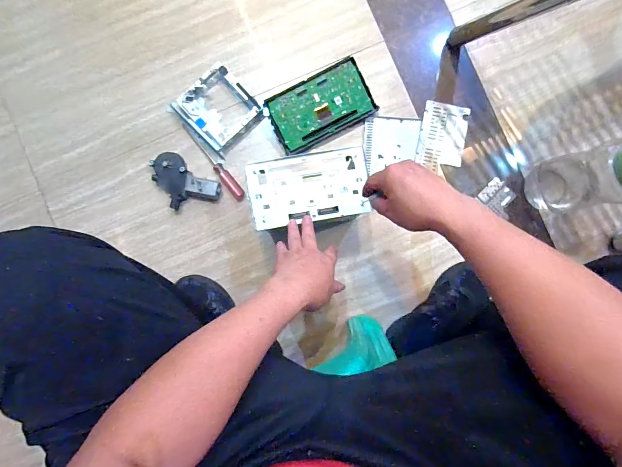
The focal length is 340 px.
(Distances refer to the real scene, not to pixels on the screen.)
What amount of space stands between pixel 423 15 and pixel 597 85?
15.80 inches

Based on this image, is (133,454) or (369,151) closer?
(133,454)

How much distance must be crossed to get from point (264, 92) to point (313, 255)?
441 millimetres

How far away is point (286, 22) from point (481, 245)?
687 mm

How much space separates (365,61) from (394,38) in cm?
7.8

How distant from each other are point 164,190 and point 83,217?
0.184 m

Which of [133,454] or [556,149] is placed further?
[556,149]

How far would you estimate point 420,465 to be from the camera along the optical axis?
0.340m

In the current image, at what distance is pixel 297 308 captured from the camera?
1.330 feet

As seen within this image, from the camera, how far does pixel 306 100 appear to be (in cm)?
70.3

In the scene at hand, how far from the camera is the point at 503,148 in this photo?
725 mm

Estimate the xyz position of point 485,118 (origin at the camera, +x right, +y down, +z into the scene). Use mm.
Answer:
(371, -244, 729)

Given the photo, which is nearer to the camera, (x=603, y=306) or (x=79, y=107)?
(x=603, y=306)

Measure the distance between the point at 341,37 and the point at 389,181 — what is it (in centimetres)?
52.2

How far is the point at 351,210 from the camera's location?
56.9cm

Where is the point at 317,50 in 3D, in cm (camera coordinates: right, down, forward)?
(1.4, -40.6, 76.3)

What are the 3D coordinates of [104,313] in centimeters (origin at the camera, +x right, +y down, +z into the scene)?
(-20.3, 7.8, 33.7)

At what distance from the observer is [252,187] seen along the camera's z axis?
56.7 cm

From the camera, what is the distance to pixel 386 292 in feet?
2.368

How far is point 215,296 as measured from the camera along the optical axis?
682 mm

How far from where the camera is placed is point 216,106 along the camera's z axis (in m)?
0.751
